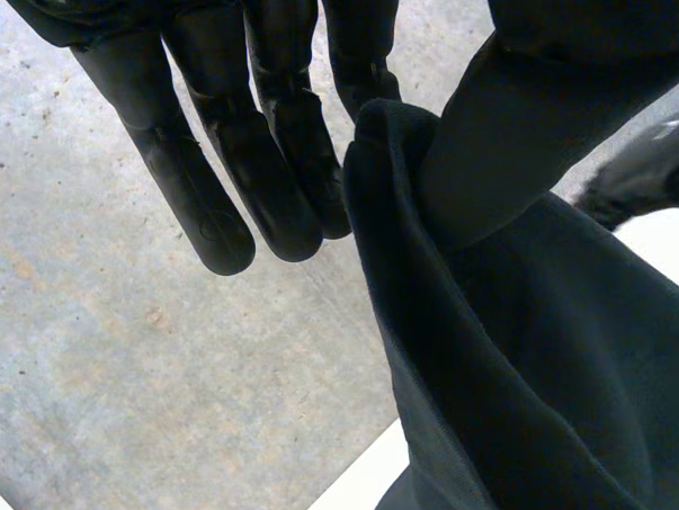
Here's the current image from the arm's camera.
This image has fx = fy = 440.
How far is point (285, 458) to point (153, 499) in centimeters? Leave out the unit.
21.2
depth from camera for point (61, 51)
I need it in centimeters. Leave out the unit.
74.1
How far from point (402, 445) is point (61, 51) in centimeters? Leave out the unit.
85.4
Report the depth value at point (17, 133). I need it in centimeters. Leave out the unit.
71.0
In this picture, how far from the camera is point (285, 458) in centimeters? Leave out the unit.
73.5
